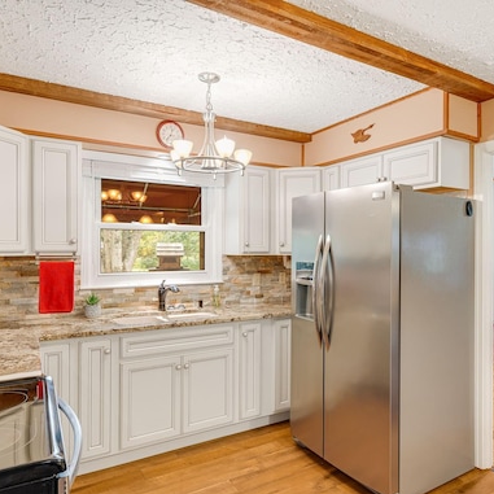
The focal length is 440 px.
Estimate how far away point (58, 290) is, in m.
2.883
